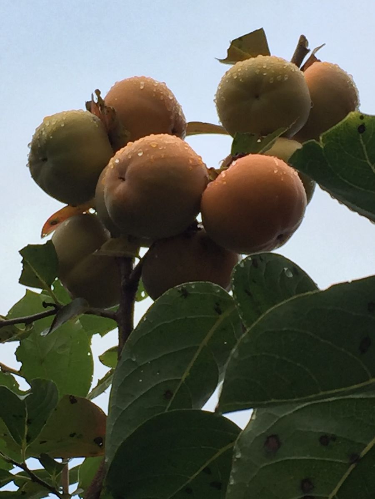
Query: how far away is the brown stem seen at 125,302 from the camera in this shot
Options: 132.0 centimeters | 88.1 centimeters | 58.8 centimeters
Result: 58.8 centimeters
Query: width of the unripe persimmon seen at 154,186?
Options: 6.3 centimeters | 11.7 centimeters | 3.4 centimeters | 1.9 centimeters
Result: 6.3 centimeters
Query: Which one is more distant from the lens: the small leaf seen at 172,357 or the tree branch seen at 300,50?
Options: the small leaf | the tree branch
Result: the tree branch
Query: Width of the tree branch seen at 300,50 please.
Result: 0.9 centimeters
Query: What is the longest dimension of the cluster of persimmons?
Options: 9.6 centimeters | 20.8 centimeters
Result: 20.8 centimeters
